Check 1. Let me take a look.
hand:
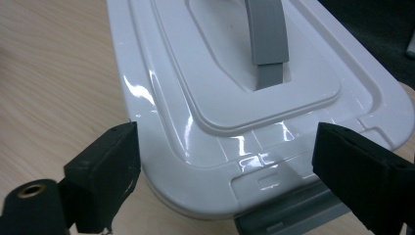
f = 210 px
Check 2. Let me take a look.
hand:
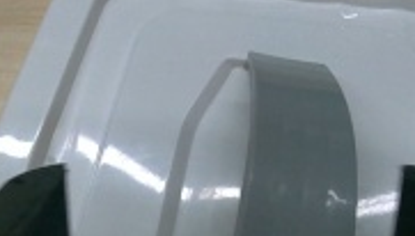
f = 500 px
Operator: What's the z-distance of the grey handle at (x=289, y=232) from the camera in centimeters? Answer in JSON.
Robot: {"value_cm": 10.5}
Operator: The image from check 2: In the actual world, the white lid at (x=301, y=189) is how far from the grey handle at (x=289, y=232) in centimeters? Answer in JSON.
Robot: {"value_cm": 1.0}
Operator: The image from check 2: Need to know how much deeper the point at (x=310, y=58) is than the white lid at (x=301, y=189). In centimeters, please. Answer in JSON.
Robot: {"value_cm": 7.0}
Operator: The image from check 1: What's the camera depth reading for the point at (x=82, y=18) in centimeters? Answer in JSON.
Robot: {"value_cm": 36.0}
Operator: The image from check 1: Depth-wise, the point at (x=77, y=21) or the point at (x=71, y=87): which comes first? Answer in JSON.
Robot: {"value": "point at (x=71, y=87)"}
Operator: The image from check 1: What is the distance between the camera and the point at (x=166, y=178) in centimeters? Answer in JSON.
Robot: {"value_cm": 9.7}
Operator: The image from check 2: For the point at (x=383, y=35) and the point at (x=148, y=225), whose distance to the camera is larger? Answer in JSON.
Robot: {"value": "point at (x=383, y=35)"}
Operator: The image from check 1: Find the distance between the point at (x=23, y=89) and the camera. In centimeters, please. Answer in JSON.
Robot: {"value_cm": 28.3}
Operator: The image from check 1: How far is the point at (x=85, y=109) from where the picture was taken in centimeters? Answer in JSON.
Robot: {"value_cm": 27.1}
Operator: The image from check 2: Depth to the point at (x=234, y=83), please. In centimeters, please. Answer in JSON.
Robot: {"value_cm": 17.5}
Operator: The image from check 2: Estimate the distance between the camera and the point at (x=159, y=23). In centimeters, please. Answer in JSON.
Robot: {"value_cm": 18.8}
